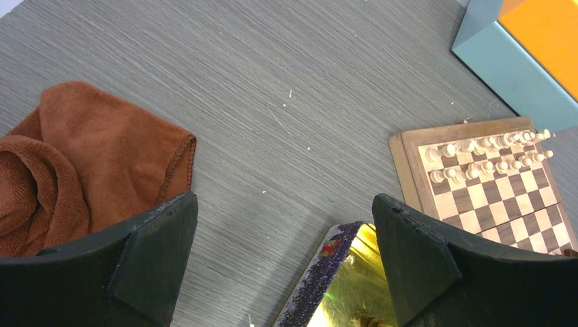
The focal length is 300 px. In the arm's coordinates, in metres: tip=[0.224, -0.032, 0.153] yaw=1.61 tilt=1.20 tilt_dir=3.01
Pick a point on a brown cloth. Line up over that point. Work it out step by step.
Brown cloth: pixel (97, 158)
Spot straight below the gripper: (225, 225)
Offset right in the image ≈ -0.103 m
Offset up in the image ≈ 0.039 m
Image right, in the arm's axes = (cos(yaw), sin(yaw)) = (cos(1.61), sin(1.61)) = (-0.039, 0.999)
Image up, in the arm's axes = (-sin(yaw), cos(yaw)) = (-0.999, -0.039)
Move = offset right · image right + offset up · image up = -0.103 · (-0.039, 0.999) + 0.039 · (-0.999, -0.039) = (-0.035, -0.104) m
Target = tip + move = (0.224, -0.032) + (-0.035, -0.104) = (0.189, -0.136) m
Length of the move = √((-0.035)² + (-0.104)²) = 0.110 m
Lined up before the move (within 0.02 m)? 0.110 ≥ 0.02, so no
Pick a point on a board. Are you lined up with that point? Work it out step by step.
Board: pixel (496, 206)
Spot straight below the gripper: (225, 225)
Offset right in the image ≈ 0.354 m
Offset up in the image ≈ 0.033 m
Image right, in the arm's axes = (cos(yaw), sin(yaw)) = (cos(1.61), sin(1.61)) = (-0.039, 0.999)
Image up, in the arm's axes = (-sin(yaw), cos(yaw)) = (-0.999, -0.039)
Move = offset right · image right + offset up · image up = 0.354 · (-0.039, 0.999) + 0.033 · (-0.999, -0.039) = (-0.047, 0.352) m
Target = tip + move = (0.224, -0.032) + (-0.047, 0.352) = (0.177, 0.320) m
Length of the move = √((-0.047)² + 0.352²) = 0.355 m
Lined up (within 0.02 m)? 0.355 ≥ 0.02, so no
